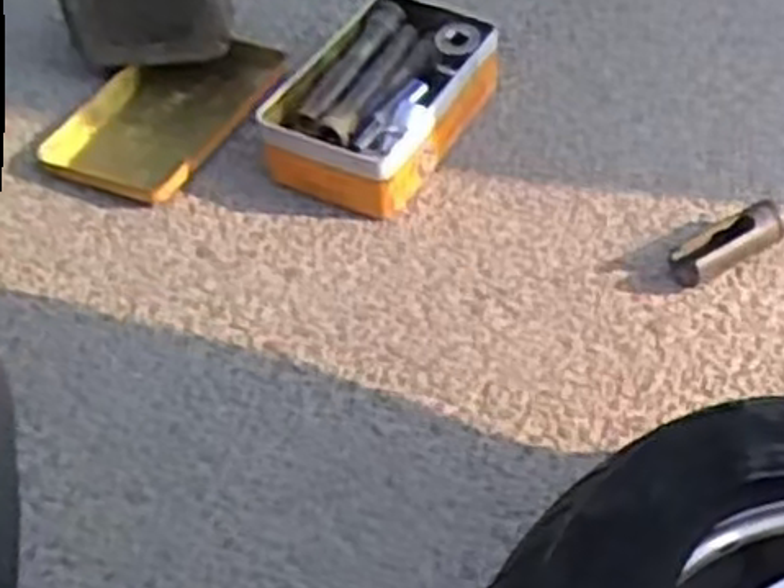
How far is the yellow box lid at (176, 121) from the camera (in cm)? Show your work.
Edges: (38, 162), (285, 55)
Physical size ≈ 18.9 cm
Size in the image = √((285 − 38)² + (162 − 55)²) = 269 px
Focal length ≈ 1100 px
Distance = focal length × physical size ÷ size in the image = 1100 × 18.9 ÷ 269 = 77.3 cm
